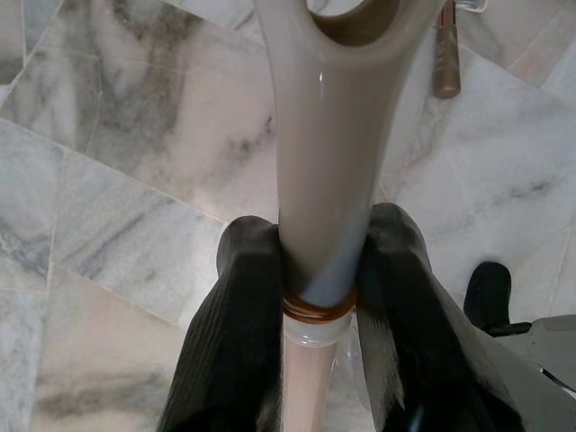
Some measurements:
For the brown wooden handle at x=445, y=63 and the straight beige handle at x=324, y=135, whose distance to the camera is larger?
brown wooden handle
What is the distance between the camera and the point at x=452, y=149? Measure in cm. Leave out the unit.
63.1
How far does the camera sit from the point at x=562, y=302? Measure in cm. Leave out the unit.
63.8
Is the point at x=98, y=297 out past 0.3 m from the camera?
yes
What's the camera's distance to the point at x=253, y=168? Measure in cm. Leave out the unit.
63.3
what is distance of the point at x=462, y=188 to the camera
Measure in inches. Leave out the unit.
24.9
